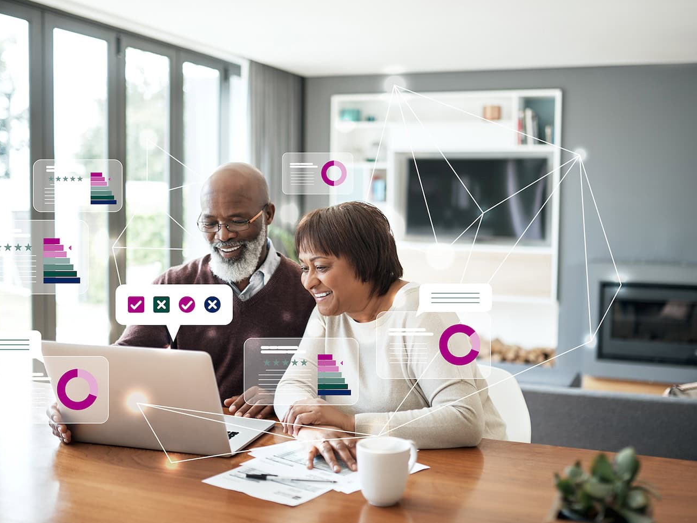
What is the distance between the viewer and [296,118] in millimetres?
6168

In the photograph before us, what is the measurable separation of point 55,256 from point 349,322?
0.69m

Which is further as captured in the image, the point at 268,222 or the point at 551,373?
the point at 551,373

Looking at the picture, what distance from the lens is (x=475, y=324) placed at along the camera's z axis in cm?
148

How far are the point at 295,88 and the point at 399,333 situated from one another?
4900mm

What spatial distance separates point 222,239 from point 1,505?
35.3 inches

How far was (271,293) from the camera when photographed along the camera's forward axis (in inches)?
78.4

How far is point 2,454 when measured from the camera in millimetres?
1440

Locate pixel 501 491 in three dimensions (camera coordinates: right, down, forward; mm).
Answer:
(258, 387, 1224)

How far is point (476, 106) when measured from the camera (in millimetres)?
5772

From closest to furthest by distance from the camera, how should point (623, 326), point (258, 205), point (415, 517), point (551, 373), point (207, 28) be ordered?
point (415, 517)
point (258, 205)
point (551, 373)
point (207, 28)
point (623, 326)

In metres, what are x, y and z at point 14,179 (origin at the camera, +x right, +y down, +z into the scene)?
(-1.67, -0.41, 3.70)

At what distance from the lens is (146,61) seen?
4553mm

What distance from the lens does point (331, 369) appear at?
1.54m

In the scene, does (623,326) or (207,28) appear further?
(623,326)

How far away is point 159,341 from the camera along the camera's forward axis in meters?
2.02

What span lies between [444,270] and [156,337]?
3255 millimetres

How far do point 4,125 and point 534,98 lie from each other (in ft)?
12.4

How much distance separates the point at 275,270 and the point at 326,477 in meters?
0.83

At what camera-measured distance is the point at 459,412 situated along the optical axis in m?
1.43

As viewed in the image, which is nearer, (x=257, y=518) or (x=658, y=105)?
(x=257, y=518)

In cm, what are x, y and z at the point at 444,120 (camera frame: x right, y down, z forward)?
(77, -114, 587)

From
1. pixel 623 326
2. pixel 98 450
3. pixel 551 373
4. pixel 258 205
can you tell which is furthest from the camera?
pixel 623 326
